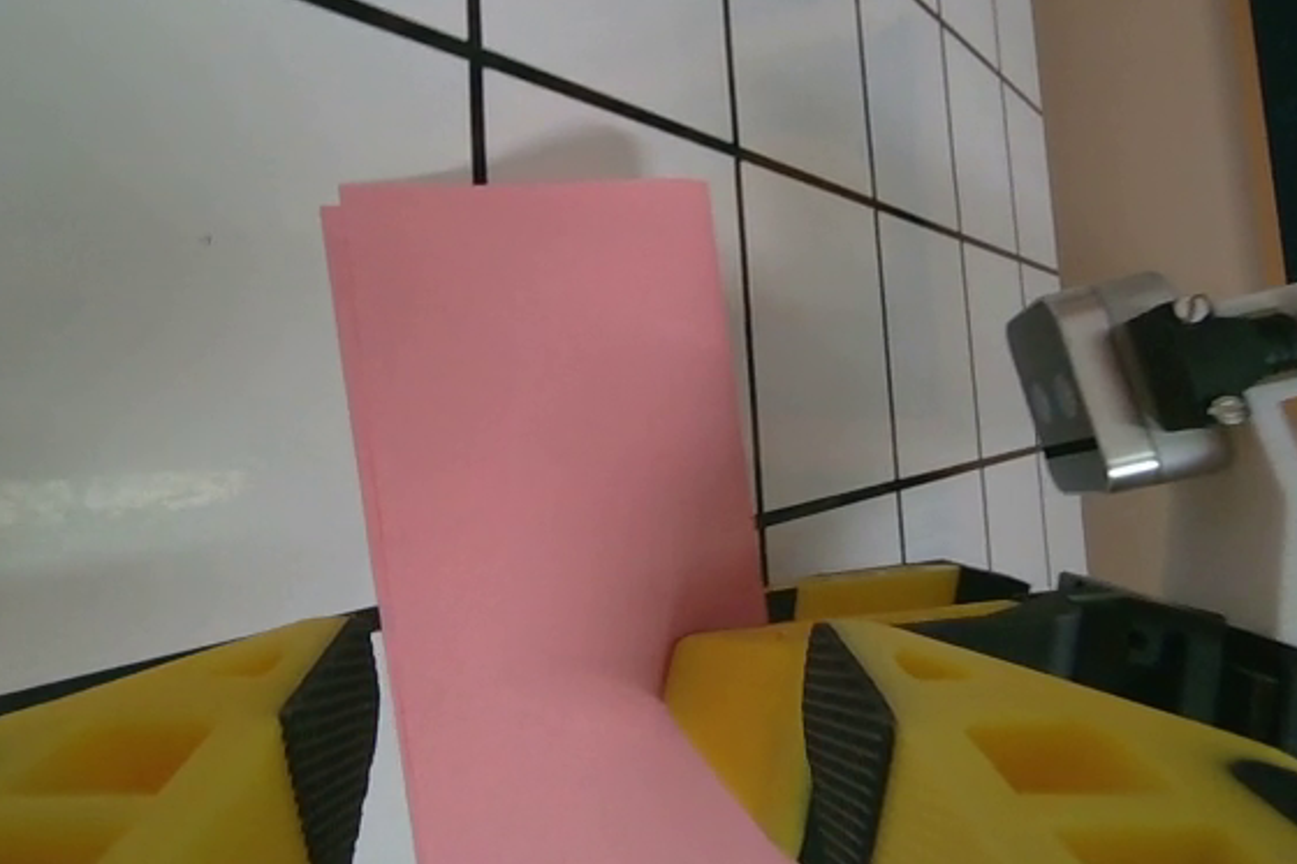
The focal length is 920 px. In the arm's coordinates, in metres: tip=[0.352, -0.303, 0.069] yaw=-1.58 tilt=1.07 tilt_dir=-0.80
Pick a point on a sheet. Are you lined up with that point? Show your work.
Sheet: pixel (536, 415)
Going straight down, the gripper lands at: (259, 620)
Gap right in the picture: about 0.052 m
Gap up in the picture: about 0.033 m
Picture right, in the arm's axes = (cos(yaw), sin(yaw)) = (cos(-1.58), sin(-1.58)) = (-0.009, -1.000)
Picture up, in the arm's axes = (-sin(yaw), cos(yaw)) = (1.000, -0.009)
Move = gap right * picture right + gap up * picture up = 0.052 * (-0.009, -1.000) + 0.033 * (1.000, -0.009) = (0.033, -0.052) m
Goal = tip + move = (0.352, -0.303) + (0.033, -0.052) = (0.385, -0.355) m
Distance to move = sqrt(0.033^2 + (-0.052)^2) = 0.062 m
Lined up (within 0.02 m)? 0.062 >= 0.02, so no
